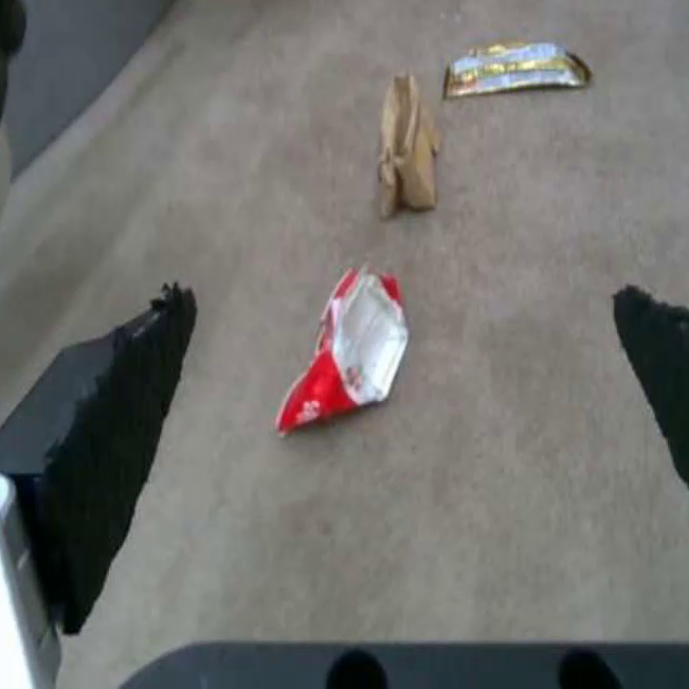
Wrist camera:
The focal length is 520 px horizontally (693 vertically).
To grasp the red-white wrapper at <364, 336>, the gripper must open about 3.0 inches.
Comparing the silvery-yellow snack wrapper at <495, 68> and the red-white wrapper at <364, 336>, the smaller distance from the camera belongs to the red-white wrapper.
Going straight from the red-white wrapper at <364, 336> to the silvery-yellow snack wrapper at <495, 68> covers 17.0 inches.
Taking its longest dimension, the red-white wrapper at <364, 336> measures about 5.6 inches.
